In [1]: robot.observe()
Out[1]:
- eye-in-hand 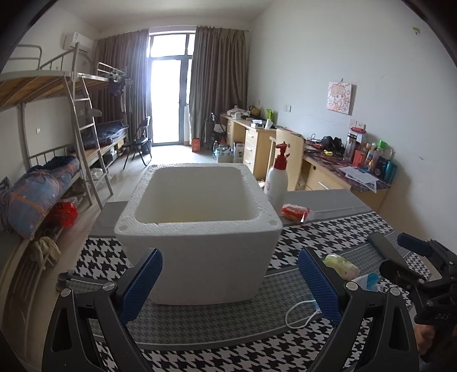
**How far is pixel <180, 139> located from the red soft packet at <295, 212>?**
It comes to 370.1 centimeters.

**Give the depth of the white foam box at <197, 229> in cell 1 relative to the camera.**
Its depth is about 16.6 centimeters.

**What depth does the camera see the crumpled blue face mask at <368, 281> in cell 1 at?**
Looks like 19.1 centimeters.

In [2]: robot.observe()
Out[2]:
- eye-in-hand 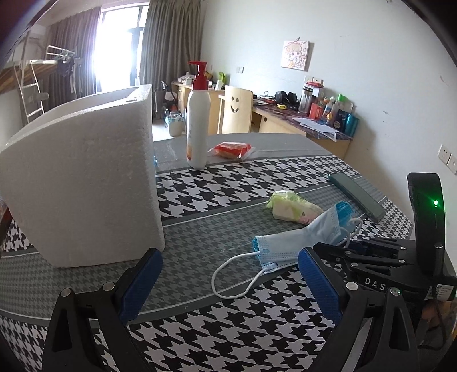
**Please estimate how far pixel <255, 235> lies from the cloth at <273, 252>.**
About 4.1 centimeters.

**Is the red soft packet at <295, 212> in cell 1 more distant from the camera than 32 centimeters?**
yep

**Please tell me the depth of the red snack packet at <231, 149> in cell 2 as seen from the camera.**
It's roughly 37.2 centimeters from the lens.

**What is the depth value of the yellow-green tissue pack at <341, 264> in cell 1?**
Looks like 29.4 centimeters.

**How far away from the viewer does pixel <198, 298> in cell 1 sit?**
23.2 centimeters from the camera.

